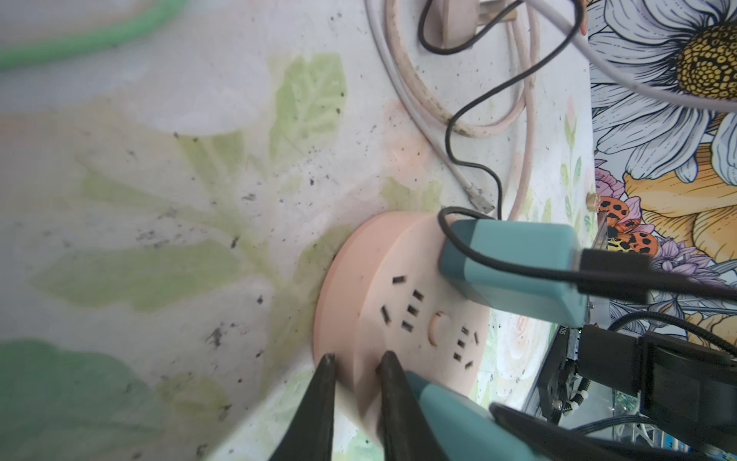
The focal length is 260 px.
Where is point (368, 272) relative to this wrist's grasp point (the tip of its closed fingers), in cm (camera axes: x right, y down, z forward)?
(0.4, -3.3, 0.4)

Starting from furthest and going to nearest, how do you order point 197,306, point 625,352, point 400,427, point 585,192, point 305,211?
point 585,192, point 625,352, point 305,211, point 197,306, point 400,427

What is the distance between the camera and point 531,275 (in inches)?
3.52

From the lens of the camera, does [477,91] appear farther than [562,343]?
No

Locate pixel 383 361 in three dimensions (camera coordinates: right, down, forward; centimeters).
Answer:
(0.8, 4.5, 8.8)

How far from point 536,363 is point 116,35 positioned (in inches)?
15.61

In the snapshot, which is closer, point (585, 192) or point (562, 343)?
point (562, 343)

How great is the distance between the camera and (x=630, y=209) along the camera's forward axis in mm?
494

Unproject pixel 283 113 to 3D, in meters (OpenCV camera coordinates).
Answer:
(-0.029, -0.039, 0.100)

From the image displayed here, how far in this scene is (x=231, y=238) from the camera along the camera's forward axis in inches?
3.54

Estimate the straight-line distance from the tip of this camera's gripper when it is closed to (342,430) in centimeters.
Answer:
5.1

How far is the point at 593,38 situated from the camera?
0.439 metres

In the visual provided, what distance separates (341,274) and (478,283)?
0.056 meters

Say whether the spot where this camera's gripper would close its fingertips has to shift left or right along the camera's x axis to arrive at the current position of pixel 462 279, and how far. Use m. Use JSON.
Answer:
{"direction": "right", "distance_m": 0.045}

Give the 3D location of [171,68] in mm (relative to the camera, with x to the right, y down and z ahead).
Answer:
(-57, -43, 78)

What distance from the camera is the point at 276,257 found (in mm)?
100

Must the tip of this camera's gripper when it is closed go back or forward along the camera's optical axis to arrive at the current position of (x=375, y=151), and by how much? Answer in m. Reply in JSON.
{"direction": "forward", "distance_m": 0.036}

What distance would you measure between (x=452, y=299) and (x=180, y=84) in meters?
0.133

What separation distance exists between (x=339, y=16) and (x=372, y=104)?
0.037 meters

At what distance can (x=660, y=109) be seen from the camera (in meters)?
0.418

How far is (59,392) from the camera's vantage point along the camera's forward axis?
0.066 metres

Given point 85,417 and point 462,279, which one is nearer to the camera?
point 85,417

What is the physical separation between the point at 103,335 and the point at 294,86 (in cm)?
9.6

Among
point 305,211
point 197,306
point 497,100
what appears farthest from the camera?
point 497,100

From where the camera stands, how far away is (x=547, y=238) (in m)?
0.094

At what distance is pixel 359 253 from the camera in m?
0.108

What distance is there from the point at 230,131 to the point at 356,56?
69mm
